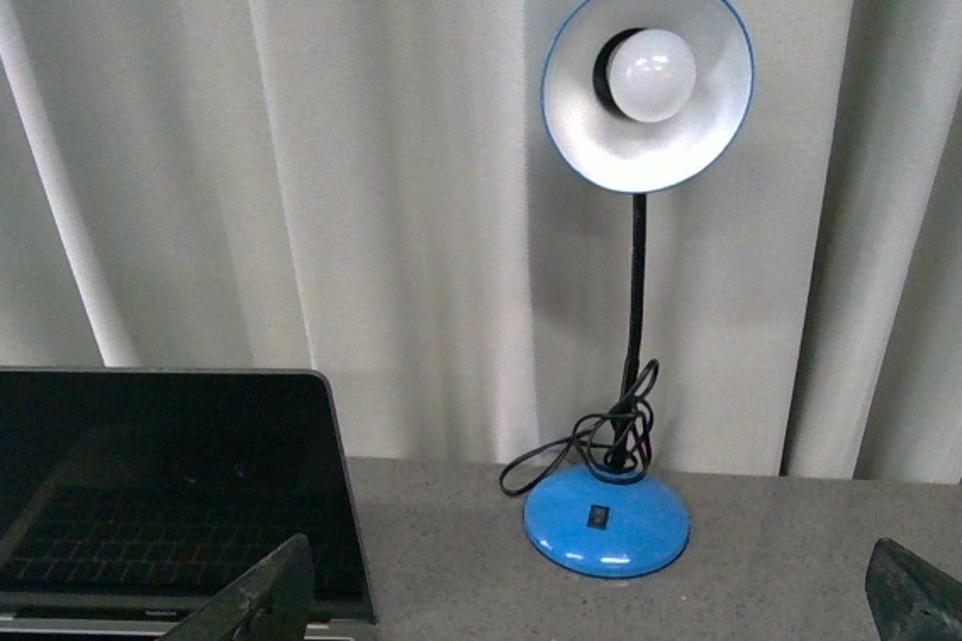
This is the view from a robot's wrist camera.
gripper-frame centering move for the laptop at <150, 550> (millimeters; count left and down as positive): [243, 222]
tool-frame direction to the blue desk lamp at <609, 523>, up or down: down
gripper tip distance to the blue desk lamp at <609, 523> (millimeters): 439
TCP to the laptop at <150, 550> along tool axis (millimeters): 243
